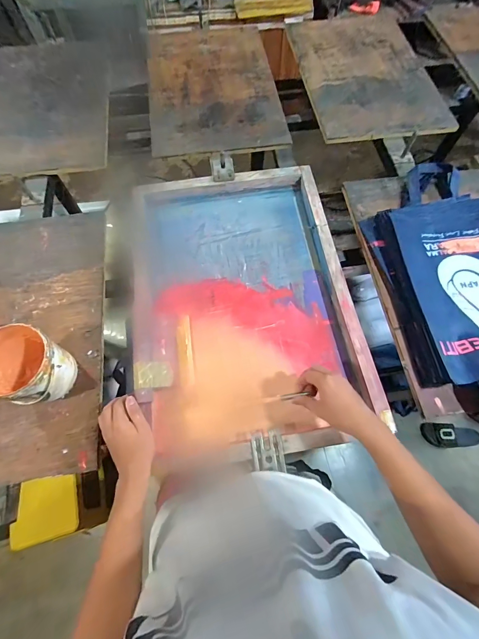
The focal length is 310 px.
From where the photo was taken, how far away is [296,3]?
1736 millimetres

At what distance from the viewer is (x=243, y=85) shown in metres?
1.024

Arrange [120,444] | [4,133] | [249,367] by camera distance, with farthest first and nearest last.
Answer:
1. [4,133]
2. [249,367]
3. [120,444]

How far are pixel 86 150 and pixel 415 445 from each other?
1714mm

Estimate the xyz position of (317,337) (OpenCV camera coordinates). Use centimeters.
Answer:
(16.3, 3.7, 64.4)

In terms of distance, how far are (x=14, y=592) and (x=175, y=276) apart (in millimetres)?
1545

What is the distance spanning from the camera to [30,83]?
981 mm

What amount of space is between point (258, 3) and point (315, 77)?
110.9cm

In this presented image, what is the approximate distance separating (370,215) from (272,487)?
2.164 ft

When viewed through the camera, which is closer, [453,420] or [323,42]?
[323,42]

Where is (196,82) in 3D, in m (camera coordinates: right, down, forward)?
(-0.144, -0.792, 1.031)

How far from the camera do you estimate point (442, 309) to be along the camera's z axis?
673mm

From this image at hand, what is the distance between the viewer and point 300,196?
803 mm

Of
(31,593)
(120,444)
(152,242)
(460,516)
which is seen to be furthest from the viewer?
(31,593)

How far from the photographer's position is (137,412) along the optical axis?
1.736 ft

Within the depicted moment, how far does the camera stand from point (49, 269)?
2.480ft

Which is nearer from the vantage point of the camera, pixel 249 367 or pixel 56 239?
pixel 249 367

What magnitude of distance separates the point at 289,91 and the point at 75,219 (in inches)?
32.39

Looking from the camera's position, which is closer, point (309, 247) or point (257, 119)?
point (309, 247)

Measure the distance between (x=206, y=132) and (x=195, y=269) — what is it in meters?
0.507

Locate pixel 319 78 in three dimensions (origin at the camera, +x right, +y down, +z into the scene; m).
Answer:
(0.262, -0.792, 1.015)

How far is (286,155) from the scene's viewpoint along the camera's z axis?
101.7cm

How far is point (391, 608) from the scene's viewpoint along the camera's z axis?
0.227m
